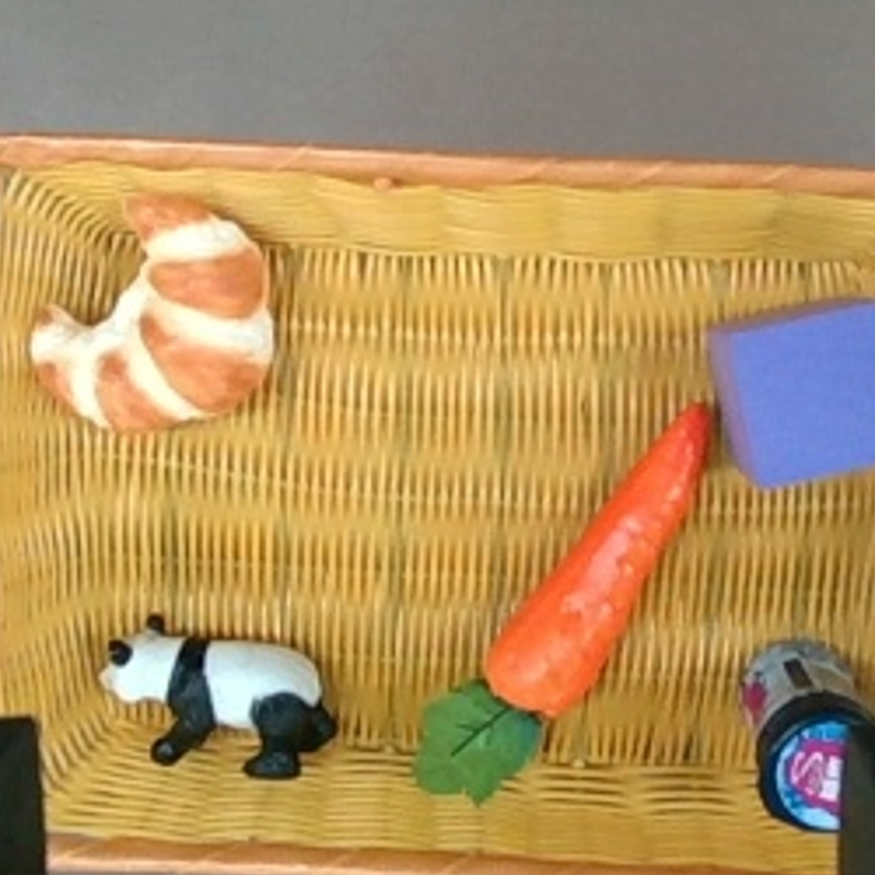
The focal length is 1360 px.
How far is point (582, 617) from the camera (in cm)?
54.0
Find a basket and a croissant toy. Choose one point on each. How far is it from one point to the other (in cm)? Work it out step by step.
Basket: at (495, 320), depth ≈ 57.4 cm
Croissant toy: at (176, 355), depth ≈ 52.8 cm
Offset across the image ≈ 12.3 cm
Depth offset = 57.4 - 52.8 = 4.6 cm
Total distance = sqrt(offset across the image^2 + depth offset^2) = sqrt(12.3^2 + 4.6^2) = 13.1 cm
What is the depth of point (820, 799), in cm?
48.8
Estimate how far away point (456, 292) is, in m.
0.574
